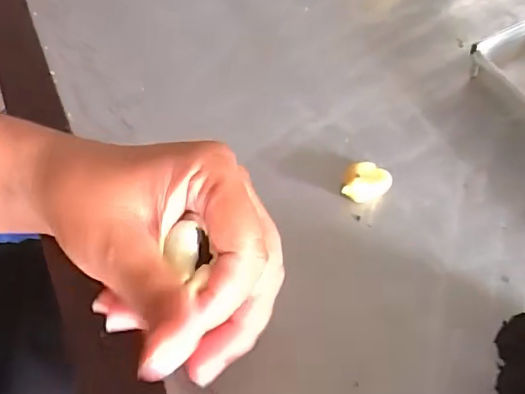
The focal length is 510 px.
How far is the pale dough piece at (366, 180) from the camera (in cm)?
30.0
